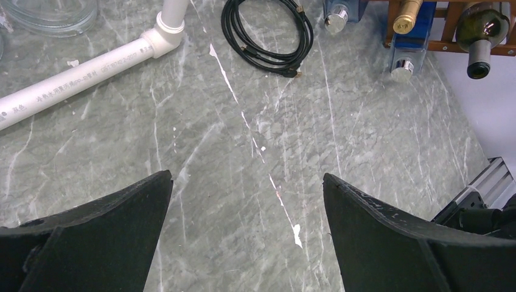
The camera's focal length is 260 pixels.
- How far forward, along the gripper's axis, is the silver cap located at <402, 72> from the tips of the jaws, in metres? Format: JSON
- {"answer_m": 0.319}
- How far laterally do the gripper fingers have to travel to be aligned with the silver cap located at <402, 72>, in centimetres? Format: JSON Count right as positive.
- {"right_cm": 26.2}
